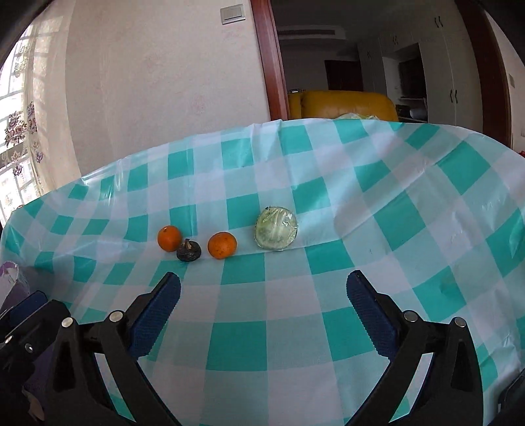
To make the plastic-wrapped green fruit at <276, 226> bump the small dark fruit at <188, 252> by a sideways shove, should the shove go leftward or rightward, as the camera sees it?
leftward
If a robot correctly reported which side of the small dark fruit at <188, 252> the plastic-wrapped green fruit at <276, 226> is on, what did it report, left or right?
right
